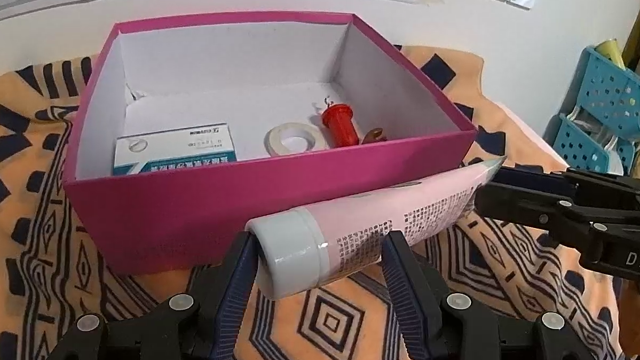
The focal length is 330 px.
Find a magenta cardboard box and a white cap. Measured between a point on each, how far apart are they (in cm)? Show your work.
Magenta cardboard box: at (246, 71), depth: about 39.7 cm
White cap: at (291, 240), depth: about 10.9 cm
Offset across the image: about 15.7 cm
Depth offset = 39.7 - 10.9 = 28.8 cm
Total distance = sqrt(offset across the image^2 + depth offset^2) = sqrt(15.7^2 + 28.8^2) = 32.8 cm
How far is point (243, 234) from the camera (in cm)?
11.0
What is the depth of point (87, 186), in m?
0.143
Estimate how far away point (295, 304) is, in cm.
22.1
